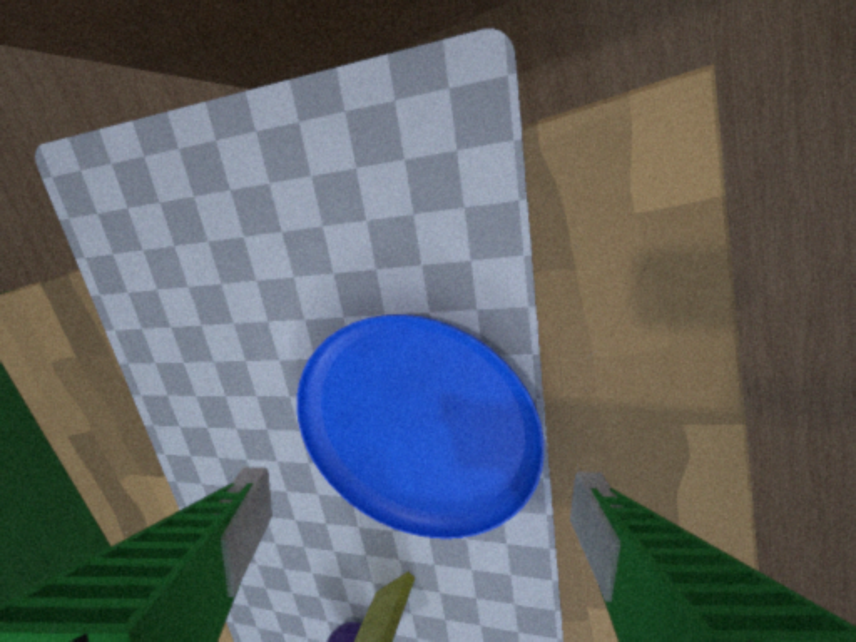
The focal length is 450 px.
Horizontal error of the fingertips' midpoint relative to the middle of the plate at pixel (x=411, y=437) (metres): 0.072
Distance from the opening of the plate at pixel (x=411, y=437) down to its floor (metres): 0.011
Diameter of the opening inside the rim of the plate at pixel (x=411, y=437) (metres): 0.151
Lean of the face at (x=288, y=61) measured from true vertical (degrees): 0
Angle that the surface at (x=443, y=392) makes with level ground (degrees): 0
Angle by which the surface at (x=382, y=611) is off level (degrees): 90
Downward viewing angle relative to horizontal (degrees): 63
